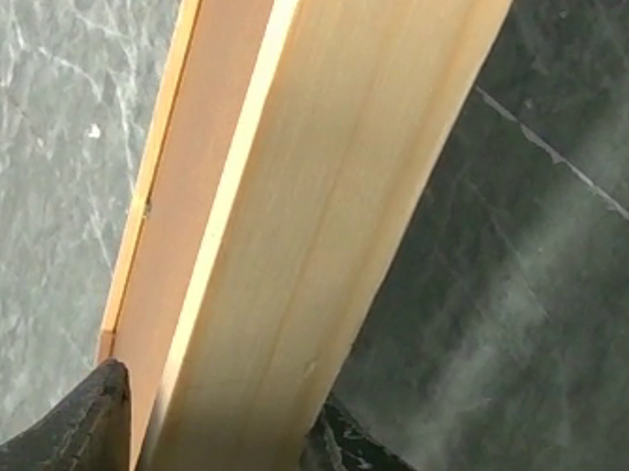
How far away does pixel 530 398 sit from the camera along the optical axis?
34.5 centimetres

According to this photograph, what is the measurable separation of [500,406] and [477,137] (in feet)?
0.380

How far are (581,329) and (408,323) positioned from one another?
3.20 inches

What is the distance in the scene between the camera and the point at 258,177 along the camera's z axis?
0.091 metres

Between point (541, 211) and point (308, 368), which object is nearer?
point (308, 368)

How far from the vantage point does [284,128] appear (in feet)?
0.289

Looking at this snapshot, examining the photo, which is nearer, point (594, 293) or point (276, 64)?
point (276, 64)

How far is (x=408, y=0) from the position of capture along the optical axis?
0.085 meters

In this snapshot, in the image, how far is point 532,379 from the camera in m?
0.344

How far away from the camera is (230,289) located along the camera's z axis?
9.8 cm

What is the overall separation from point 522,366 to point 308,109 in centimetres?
28.2

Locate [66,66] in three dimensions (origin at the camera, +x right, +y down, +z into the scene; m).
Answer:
(-0.171, -0.116, 0.553)

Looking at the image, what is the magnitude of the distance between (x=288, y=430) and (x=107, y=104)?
0.447 m

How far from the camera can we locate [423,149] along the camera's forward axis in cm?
9.3

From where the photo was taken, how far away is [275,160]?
0.295 ft

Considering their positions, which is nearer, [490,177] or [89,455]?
[89,455]

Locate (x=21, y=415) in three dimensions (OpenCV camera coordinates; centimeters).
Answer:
(-23.2, 14.3, 61.8)
